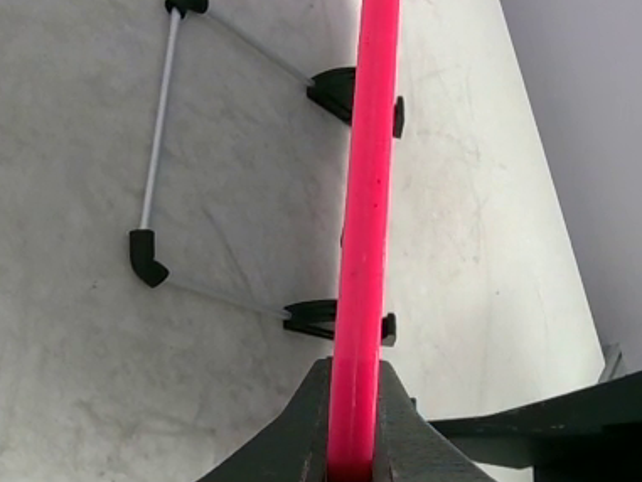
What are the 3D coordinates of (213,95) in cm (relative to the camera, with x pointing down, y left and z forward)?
(-7.6, 5.6, 36.0)

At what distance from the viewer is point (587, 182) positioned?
30.10 inches

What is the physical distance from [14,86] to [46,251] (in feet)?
0.22

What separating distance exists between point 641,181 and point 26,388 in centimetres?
68.5

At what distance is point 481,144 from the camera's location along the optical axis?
61.4 centimetres

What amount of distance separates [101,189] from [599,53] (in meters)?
0.61

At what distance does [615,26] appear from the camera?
700 millimetres

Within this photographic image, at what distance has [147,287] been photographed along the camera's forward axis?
301mm

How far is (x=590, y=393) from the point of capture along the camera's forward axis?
24.7 cm

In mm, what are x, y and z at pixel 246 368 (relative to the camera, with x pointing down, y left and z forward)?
(65, 37, 334)

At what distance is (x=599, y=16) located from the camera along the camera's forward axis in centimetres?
70.5

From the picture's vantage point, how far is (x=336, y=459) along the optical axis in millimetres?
95

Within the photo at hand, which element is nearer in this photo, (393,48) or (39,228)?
(393,48)

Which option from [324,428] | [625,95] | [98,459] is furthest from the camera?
[625,95]

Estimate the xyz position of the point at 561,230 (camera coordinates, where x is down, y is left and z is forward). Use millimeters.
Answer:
(-12, -275, 744)

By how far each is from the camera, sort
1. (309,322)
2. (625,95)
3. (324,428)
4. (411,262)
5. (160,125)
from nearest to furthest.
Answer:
(324,428) < (160,125) < (309,322) < (411,262) < (625,95)

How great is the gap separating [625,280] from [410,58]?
422 millimetres

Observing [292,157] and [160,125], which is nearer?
[160,125]

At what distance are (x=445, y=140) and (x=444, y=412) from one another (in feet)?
0.75

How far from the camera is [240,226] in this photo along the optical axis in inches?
13.93

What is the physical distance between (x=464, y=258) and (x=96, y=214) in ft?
1.09

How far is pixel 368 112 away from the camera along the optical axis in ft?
0.36

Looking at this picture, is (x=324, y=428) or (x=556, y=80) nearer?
(x=324, y=428)
